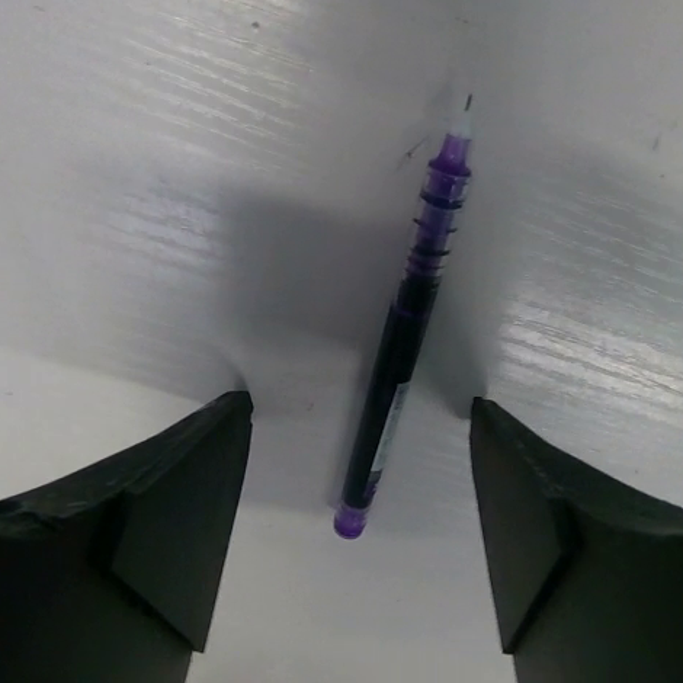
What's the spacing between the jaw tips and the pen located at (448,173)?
6.4 cm.

